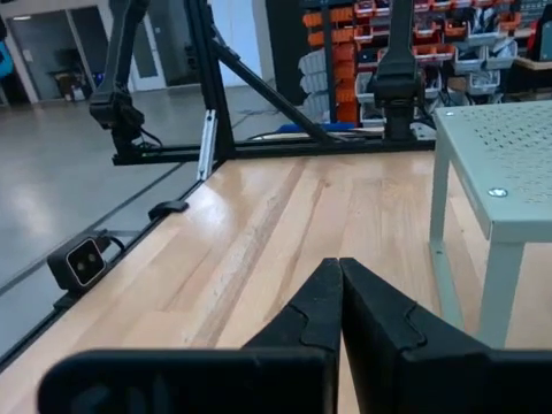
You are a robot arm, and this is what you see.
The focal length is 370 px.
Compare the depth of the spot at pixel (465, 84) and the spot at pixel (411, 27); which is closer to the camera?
the spot at pixel (411, 27)
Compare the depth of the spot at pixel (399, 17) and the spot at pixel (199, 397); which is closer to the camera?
the spot at pixel (199, 397)
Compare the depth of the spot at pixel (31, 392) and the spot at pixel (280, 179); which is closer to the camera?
the spot at pixel (31, 392)
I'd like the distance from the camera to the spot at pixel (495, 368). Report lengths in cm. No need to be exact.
3 centimetres
